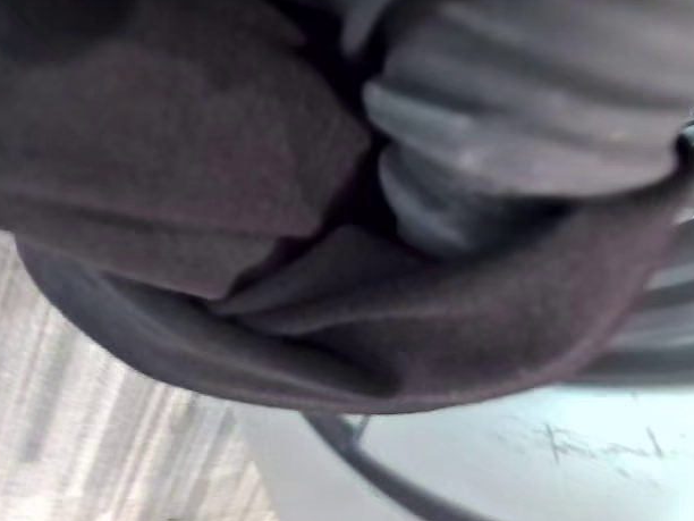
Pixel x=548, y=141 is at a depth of 4.9 cm.
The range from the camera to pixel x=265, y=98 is 5.4 cm.
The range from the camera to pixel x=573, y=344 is 5.8 cm.
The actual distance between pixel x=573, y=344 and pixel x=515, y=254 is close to 2.1 cm.
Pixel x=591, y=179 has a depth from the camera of 5.2 cm.
